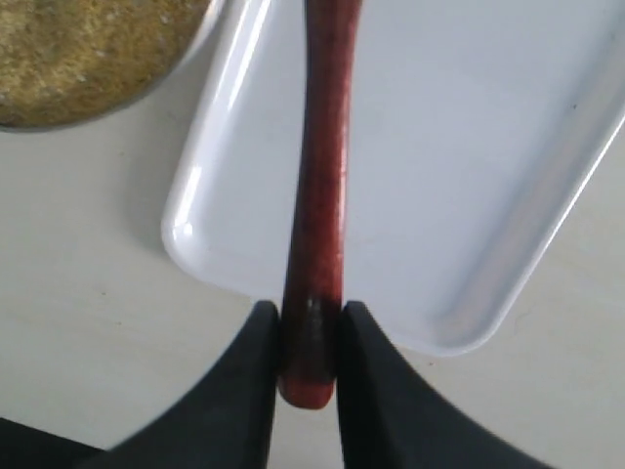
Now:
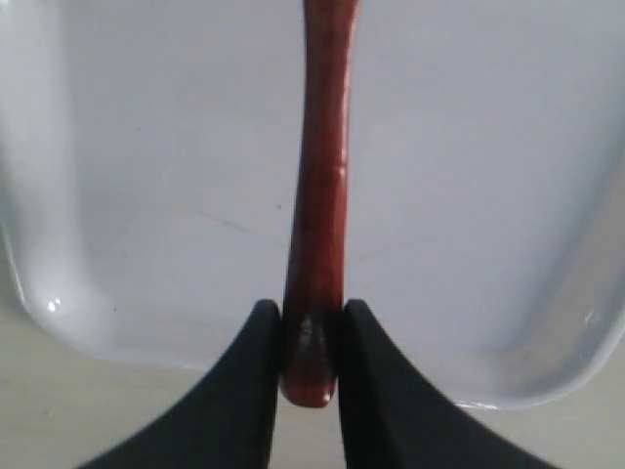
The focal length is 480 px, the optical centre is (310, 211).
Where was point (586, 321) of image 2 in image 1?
[487, 299]
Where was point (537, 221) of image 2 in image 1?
[467, 233]
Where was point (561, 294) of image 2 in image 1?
[475, 281]
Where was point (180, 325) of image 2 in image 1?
[251, 267]
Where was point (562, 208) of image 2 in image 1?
[480, 228]
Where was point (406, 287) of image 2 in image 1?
[391, 263]
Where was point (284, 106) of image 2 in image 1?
[351, 145]
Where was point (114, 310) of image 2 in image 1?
[214, 249]
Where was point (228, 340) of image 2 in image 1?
[277, 282]
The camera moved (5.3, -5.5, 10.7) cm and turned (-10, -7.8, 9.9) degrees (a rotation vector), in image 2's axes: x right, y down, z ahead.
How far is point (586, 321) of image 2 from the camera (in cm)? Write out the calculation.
Same point in image 1: (487, 299)
Lens distortion: small
Corrected for the turn = (487, 299) rotated by (10, 7.8, -9.9) degrees = (569, 178)
Shift in y = 178 - 321 = -143 px
Pixels from centre = 178 - 211 = -33 px
Depth = (focal length × move down - pixels from centre × move ahead) / shift = (480 × (-5.5) - (-33) × 10.7) / (-143) = (-2640 - (-353.1)) / (-143) = -2286.9 / (-143) = 16.0 cm
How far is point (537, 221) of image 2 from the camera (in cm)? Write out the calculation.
Same point in image 1: (467, 233)
Lens distortion: small
Corrected for the turn = (467, 233) rotated by (10, 7.8, -9.9) degrees = (540, 113)
Shift in y = 113 - 221 = -108 px
Pixels from centre = 113 - 211 = -98 px
Depth = (focal length × move down - pixels from centre × move ahead) / shift = (480 × (-5.5) - (-98) × 10.7) / (-108) = (-2640 - (-1048.6)) / (-108) = -1591.4 / (-108) = 14.7 cm
